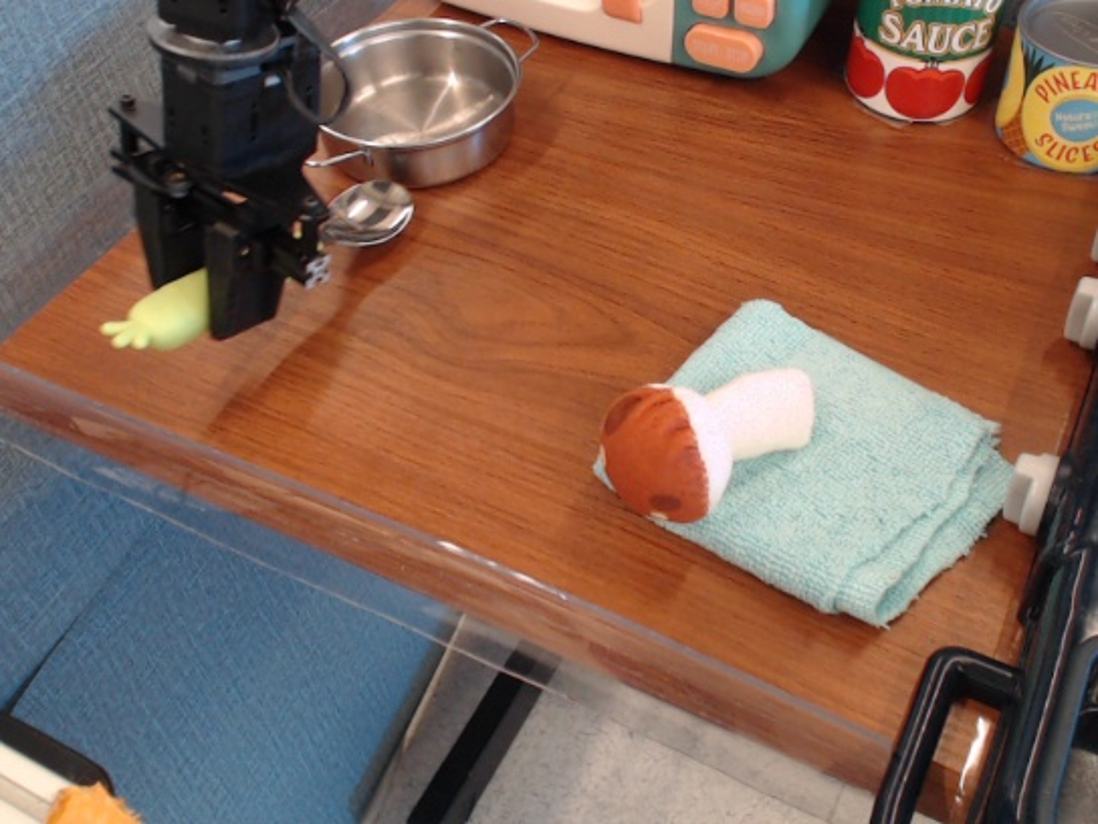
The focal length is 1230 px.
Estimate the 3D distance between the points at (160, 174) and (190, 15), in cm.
7.1
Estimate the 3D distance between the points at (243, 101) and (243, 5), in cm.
3.5
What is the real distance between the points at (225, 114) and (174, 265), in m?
0.08
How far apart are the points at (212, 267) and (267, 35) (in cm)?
8.3
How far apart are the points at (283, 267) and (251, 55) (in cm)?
7.2
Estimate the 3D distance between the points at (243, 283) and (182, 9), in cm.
9.4
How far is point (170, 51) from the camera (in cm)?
38.8
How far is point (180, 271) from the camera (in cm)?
45.9
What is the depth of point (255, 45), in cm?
39.9
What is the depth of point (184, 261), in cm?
45.8
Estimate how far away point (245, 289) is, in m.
0.44
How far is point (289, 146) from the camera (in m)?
0.44
